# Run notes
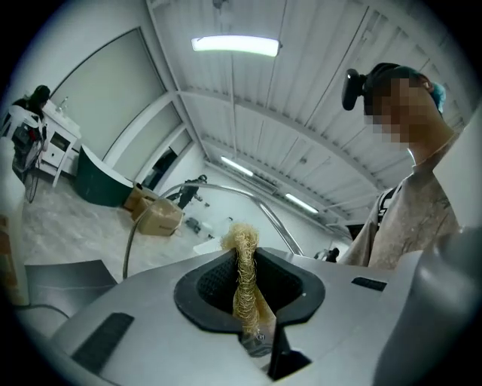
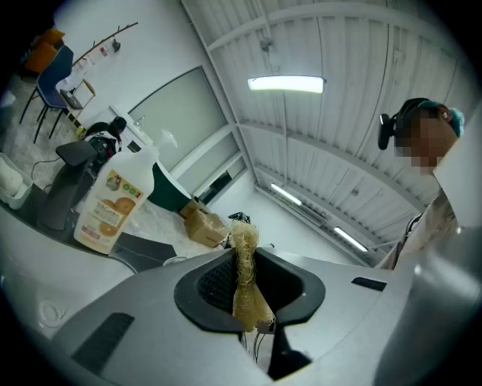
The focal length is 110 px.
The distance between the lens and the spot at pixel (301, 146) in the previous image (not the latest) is 210 cm.
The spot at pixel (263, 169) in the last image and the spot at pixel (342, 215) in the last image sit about 290 cm from each other.
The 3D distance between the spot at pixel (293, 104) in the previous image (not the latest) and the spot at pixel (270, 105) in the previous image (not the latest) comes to 40 cm.
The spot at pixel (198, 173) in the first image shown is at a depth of 472 cm.
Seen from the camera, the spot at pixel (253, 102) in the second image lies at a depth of 215 cm.
